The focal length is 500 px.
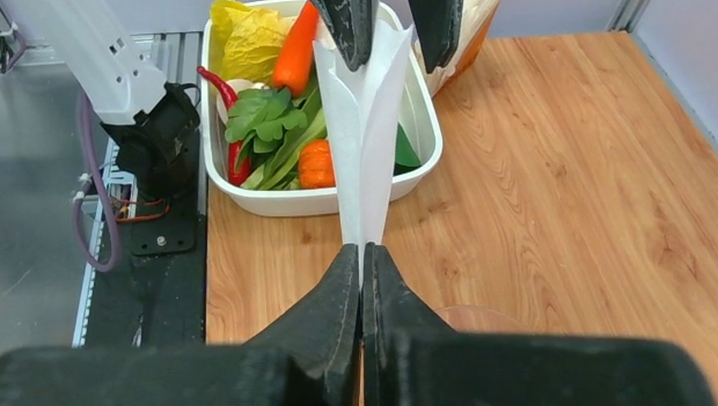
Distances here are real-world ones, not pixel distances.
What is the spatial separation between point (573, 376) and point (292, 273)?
1.778 ft

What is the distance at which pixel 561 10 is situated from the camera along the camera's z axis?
2.825ft

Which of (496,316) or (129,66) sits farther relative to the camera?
(496,316)

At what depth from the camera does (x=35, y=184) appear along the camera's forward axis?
61.6cm

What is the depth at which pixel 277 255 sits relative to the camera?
57.5 cm

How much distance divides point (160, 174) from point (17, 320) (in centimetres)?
20.9

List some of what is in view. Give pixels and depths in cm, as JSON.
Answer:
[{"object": "coffee filter", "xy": [364, 145], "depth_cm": 13.3}]

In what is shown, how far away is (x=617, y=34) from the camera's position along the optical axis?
850 mm

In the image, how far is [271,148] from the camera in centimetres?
58.2

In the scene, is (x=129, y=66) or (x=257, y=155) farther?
(x=257, y=155)

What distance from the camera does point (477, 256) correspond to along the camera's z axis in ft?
1.923

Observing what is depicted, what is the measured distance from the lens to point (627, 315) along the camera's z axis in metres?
0.549

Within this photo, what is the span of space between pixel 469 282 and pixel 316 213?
0.636 feet

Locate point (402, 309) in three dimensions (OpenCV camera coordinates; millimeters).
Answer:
(8, 20, 94)

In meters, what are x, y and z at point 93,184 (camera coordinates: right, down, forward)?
(-0.332, -0.023, 0.619)

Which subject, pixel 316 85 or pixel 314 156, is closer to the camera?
pixel 314 156

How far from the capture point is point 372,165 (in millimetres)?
137

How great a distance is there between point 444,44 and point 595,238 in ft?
1.677
